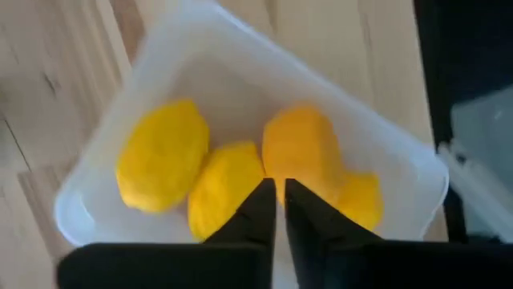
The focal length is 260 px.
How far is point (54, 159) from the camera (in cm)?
16.9
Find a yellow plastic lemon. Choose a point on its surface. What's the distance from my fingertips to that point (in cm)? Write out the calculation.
Where the fingertips would meet: pixel (282, 192), depth ≈ 11.0 cm
Yellow plastic lemon: pixel (164, 151), depth ≈ 14.0 cm
Forward = object depth - fingertip depth = 14.0 - 11.0 = 3.0 cm
Right of the fingertips ≈ -6.1 cm
Down from the fingertips ≈ -1.7 cm
Total distance = √(forward² + right² + down²) = √(3.0² + (-6.1)² + (-1.7)²) = 7.0 cm
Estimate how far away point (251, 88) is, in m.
0.191
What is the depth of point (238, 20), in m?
0.184
